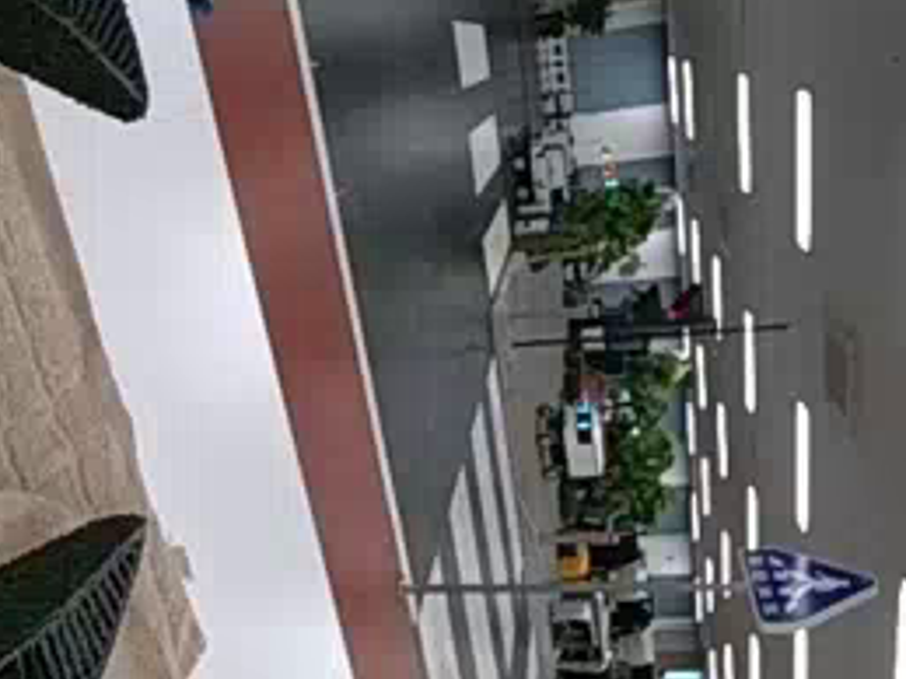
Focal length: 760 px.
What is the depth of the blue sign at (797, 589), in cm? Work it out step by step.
Actual size ~ 48.3 cm
Edges: (750, 589), (876, 589)
Size in the image = 876 - 750 = 126 px
Distance = focal length * actual size / size in the image = 760 * 48.3 / 126 = 291.3 cm
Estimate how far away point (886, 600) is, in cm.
495.5
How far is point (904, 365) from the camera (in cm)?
438.2
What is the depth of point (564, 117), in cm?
1441.7
